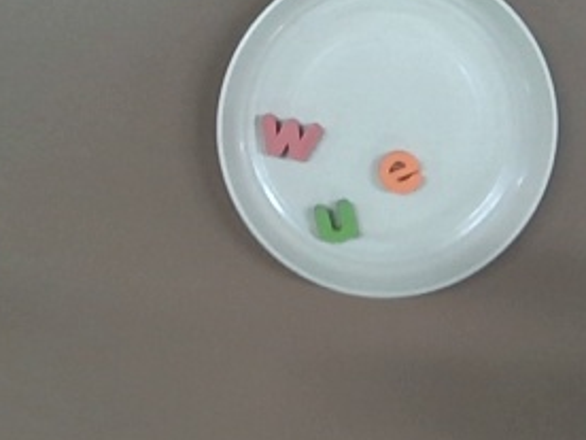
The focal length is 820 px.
the spot at pixel x=77, y=370 depth (centimeters):
54.0
distance camera to the spot at pixel x=122, y=247 (centimeters):
52.2
3D distance between the spot at pixel x=550, y=281 and the spot at pixel x=122, y=247 (centimeters):
27.2
the spot at pixel x=211, y=200 observed depth (centimeters):
51.4
